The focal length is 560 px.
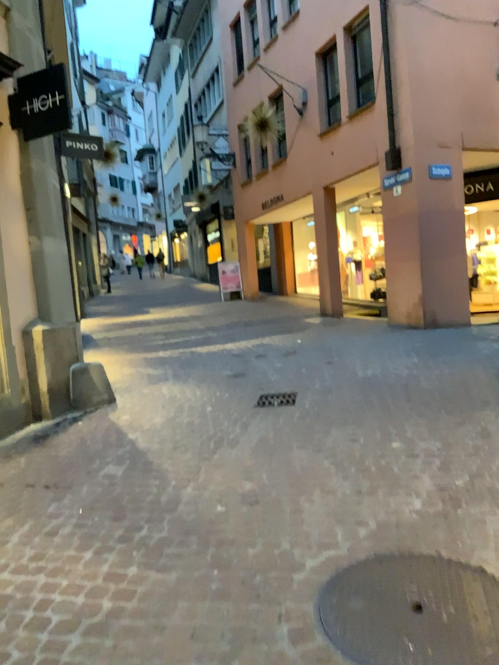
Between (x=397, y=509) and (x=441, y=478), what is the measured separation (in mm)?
418

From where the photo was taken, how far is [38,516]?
2.95 m

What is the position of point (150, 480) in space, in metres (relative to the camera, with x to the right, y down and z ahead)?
(-0.58, 0.92, 3.30)

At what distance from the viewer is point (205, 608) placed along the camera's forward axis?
81.3 inches

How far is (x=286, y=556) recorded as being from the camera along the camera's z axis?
2.37 meters

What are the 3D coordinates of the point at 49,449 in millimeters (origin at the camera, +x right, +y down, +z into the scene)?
(-1431, 893, 4000)

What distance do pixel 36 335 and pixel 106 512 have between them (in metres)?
2.40

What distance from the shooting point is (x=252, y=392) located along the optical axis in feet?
16.0

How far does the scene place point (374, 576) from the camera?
215 cm

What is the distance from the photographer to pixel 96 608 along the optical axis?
7.00 ft

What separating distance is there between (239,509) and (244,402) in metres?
1.78

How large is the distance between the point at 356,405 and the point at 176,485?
5.76 feet

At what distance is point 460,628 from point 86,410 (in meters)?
3.63

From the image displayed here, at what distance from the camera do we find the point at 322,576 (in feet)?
7.19

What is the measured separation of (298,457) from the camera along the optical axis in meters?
3.46

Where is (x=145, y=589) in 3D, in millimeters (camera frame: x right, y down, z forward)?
(-412, 1060, 2230)

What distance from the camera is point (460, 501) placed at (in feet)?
8.75
